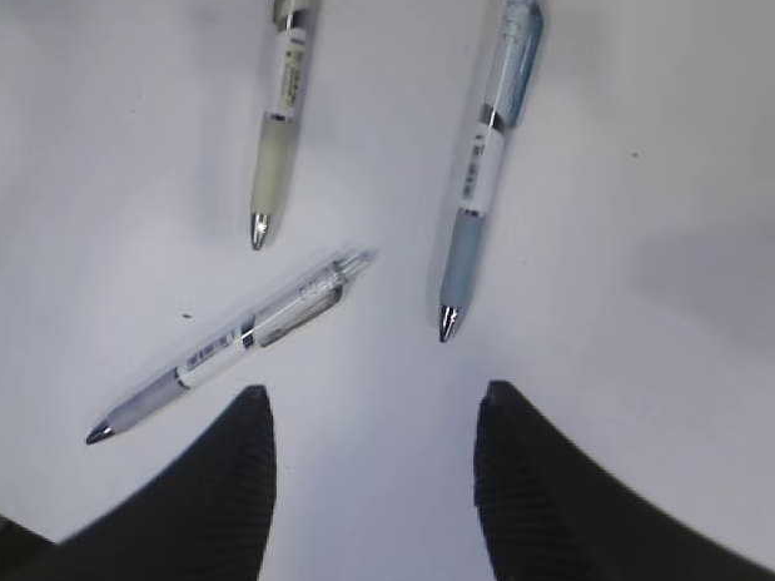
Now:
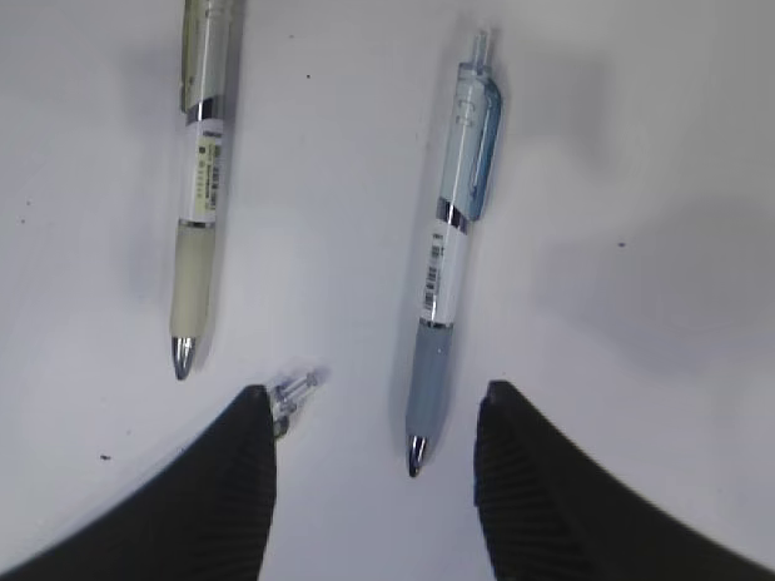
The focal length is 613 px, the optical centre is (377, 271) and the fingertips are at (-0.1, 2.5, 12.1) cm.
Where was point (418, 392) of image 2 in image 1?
[453, 269]
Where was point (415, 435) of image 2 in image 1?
[447, 305]
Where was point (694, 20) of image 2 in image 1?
out of view
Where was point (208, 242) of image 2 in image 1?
[286, 134]
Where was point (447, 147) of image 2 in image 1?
[493, 59]
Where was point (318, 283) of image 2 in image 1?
[374, 176]
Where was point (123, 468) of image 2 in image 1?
[200, 326]
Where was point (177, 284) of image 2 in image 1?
[258, 168]
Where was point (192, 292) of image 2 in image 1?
[270, 174]
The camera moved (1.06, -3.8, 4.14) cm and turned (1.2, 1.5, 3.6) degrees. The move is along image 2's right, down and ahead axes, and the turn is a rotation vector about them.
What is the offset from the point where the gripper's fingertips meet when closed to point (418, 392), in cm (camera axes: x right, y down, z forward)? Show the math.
Same point in image 1: (453, 269)
Lens distortion: small
Corrected for the turn = (453, 269) rotated by (-1.2, -1.5, -3.6) degrees = (437, 278)
Disparity in y = 278 - 392 = -114 px
Pixels from centre = 278 - 271 = 7 px
Depth = (focal length * move down - pixels from centre * move ahead) / disparity = (613 * (-3.8) - 7 * 4.14) / (-114) = (-2329.4 - 28.98) / (-114) = -2358.38 / (-114) = 20.7 cm
Right of the camera = (x - centre x) * depth / focal length = (418 - 377) * 20.7 / 613 = 1.4 cm
Down from the camera = (y - centre y) * depth / focal length = (392 - 271) * 20.7 / 613 = 4.1 cm
Offset = (right, down, depth) - fingertips = (1.4, 4.1, 20.7) - (-0.1, 2.5, 12.1) = (1.5, 1.6, 8.6) cm
Between the fingers? no
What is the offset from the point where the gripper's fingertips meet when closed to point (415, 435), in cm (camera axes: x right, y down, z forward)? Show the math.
Same point in image 1: (447, 305)
Lens distortion: small
Corrected for the turn = (447, 305) rotated by (-1.2, -1.5, -3.6) degrees = (433, 314)
Disparity in y = 314 - 435 = -121 px
Pixels from centre = 314 - 271 = 43 px
Depth = (focal length * move down - pixels from centre * move ahead) / disparity = (613 * (-3.8) - 43 * 4.14) / (-121) = (-2329.4 - 178.02) / (-121) = -2507.42 / (-121) = 20.7 cm
Right of the camera = (x - centre x) * depth / focal length = (415 - 377) * 20.7 / 613 = 1.3 cm
Down from the camera = (y - centre y) * depth / focal length = (435 - 271) * 20.7 / 613 = 5.5 cm
Offset = (right, down, depth) - fingertips = (1.3, 5.5, 20.7) - (-0.1, 2.5, 12.1) = (1.4, 3.0, 8.6) cm
Between the fingers? no
